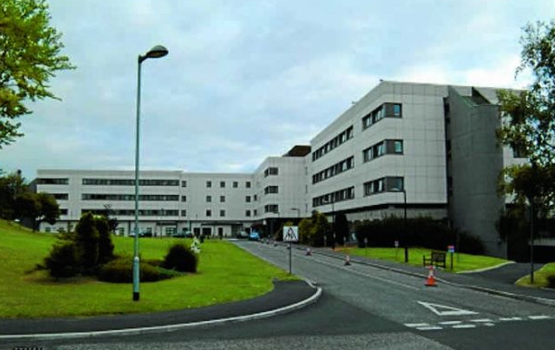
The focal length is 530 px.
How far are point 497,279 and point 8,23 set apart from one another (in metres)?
23.4

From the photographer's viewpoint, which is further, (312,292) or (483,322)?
(312,292)

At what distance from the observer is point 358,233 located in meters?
56.4

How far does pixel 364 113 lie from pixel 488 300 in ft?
153

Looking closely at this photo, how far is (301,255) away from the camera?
4673 cm

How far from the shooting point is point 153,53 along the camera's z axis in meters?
14.8

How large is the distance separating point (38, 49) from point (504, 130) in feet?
69.2

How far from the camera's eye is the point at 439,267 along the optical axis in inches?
1260

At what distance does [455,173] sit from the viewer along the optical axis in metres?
56.8

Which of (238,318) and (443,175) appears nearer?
(238,318)

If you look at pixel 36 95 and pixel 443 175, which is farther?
pixel 443 175

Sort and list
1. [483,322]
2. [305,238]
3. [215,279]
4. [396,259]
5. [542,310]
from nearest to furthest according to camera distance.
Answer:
[483,322]
[542,310]
[215,279]
[396,259]
[305,238]

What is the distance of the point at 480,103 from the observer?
184ft

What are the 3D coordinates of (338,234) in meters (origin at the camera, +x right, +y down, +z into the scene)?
(6.86, 6.70, 59.80)

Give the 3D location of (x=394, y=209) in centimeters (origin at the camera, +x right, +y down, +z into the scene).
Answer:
(1256, 365, 5679)

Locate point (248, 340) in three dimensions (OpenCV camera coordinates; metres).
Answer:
(-0.58, 3.34, 10.70)

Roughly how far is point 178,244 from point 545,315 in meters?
18.4

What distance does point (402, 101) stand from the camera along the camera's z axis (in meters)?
57.6

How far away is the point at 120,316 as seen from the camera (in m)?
13.2

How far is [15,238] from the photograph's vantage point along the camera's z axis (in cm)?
4148

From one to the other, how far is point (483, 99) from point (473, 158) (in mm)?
8415

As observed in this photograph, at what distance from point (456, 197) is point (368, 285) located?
37383 millimetres

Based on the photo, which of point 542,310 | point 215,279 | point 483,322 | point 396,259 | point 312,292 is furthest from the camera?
point 396,259
